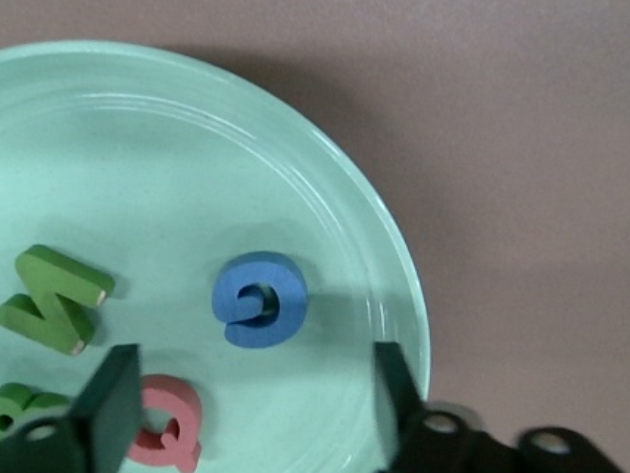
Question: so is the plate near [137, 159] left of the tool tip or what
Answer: Yes.

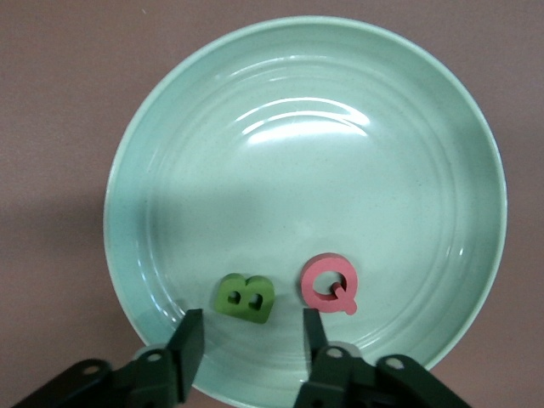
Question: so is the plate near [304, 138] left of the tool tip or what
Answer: No.

